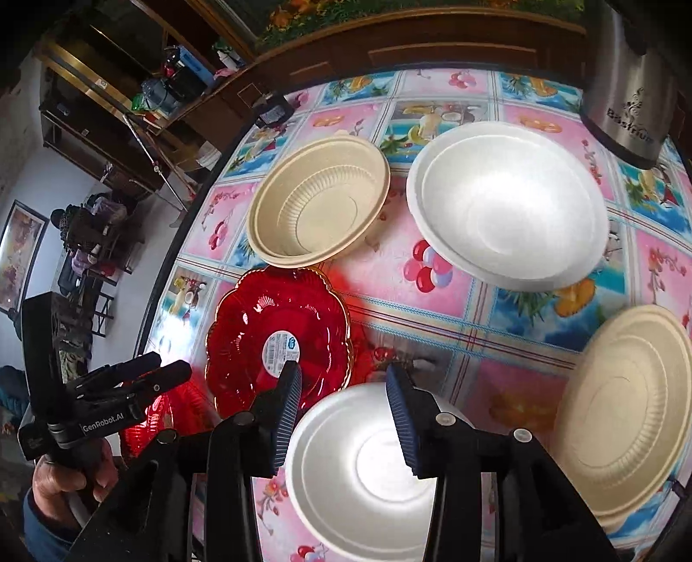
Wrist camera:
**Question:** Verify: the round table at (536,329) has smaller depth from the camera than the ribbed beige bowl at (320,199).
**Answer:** yep

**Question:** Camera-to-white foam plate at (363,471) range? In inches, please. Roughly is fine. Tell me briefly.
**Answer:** Roughly 7 inches from the viewpoint.

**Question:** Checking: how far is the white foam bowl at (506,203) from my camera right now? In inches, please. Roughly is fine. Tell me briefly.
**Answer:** 7 inches, roughly.

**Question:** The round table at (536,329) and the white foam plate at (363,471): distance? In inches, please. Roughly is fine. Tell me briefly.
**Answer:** It comes to 7 inches.

